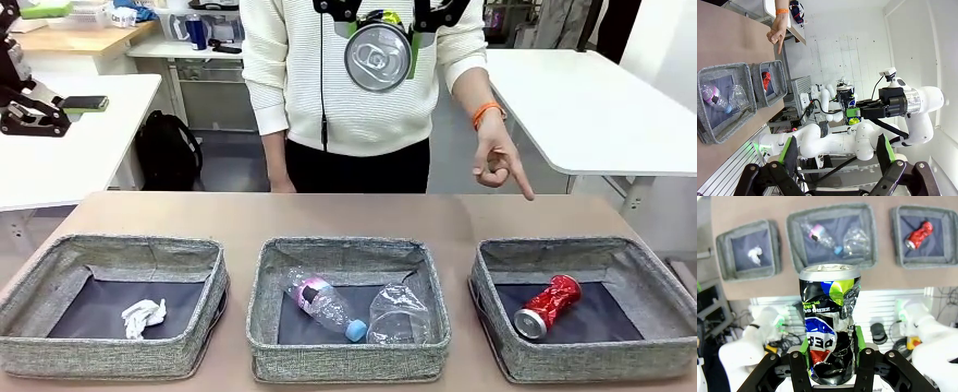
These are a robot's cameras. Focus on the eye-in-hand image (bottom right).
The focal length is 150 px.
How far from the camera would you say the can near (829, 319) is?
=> 108 mm
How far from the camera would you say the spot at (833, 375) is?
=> 122 mm
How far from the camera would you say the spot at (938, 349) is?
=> 386 mm
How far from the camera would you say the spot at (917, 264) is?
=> 450 mm
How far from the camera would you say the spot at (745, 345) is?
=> 481 mm
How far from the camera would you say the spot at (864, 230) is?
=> 486 mm
